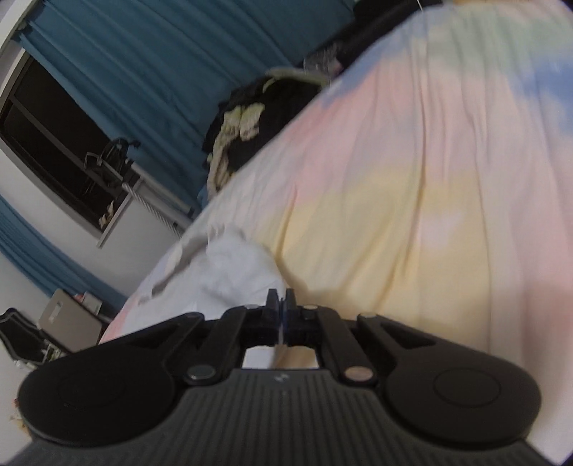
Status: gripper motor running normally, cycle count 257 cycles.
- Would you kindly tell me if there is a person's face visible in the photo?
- No, there is no face visible.
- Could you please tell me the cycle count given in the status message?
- 257 cycles
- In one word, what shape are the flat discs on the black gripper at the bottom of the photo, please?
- Round
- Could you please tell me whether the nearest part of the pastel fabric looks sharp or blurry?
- Soft and blurry
- Is the bedspread near (394,179) nearer to the point the photo was taken from than the surface at (314,38)? Answer yes or no.
- yes
